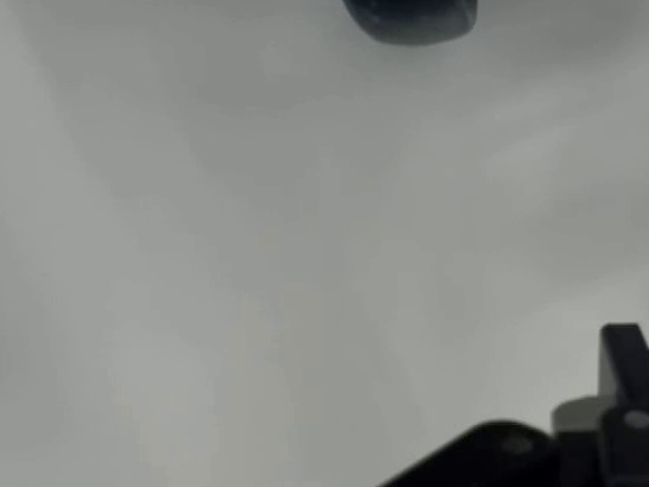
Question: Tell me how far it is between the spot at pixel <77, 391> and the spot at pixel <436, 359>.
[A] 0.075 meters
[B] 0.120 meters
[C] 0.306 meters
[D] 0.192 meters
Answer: [B] 0.120 meters

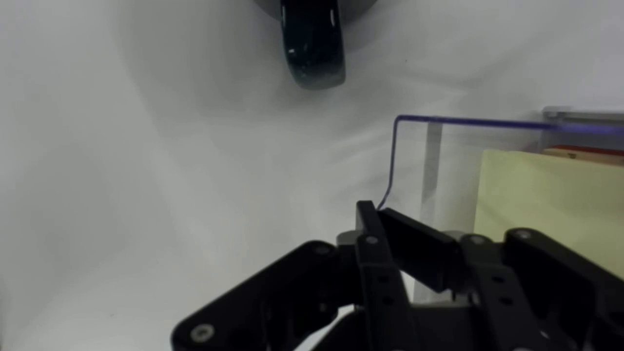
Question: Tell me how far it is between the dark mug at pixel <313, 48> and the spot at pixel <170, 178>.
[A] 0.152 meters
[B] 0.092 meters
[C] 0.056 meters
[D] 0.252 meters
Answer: [A] 0.152 meters

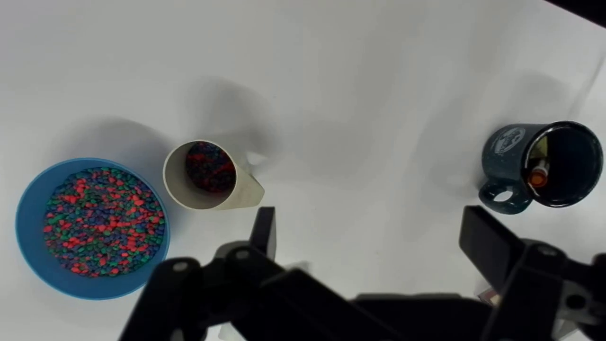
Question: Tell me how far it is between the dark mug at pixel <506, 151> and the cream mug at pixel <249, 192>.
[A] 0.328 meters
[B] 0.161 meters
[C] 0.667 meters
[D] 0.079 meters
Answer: [A] 0.328 meters

